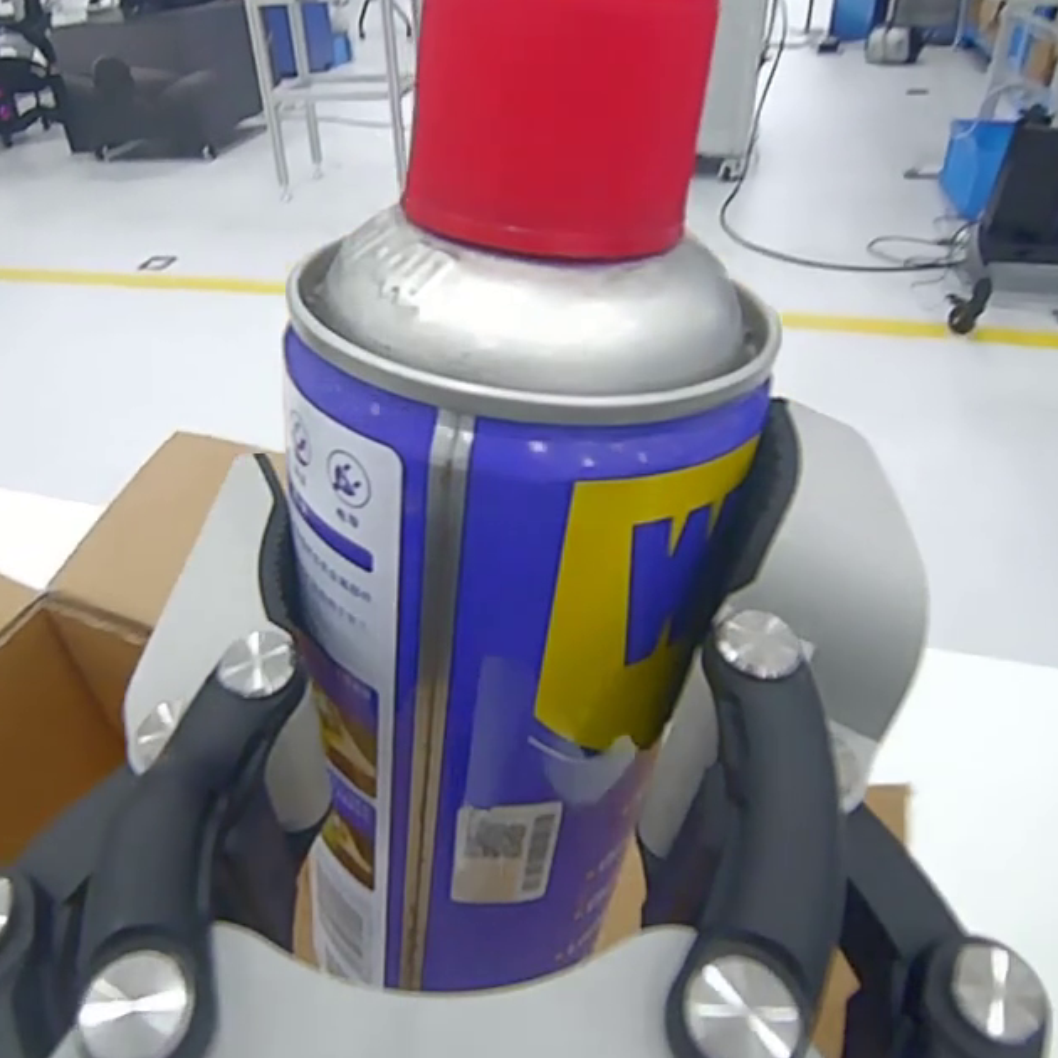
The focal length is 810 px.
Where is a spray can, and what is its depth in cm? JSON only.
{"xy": [526, 385], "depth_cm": 8.3}
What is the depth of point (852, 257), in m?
2.543
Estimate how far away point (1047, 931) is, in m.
0.381
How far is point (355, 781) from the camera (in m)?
0.110
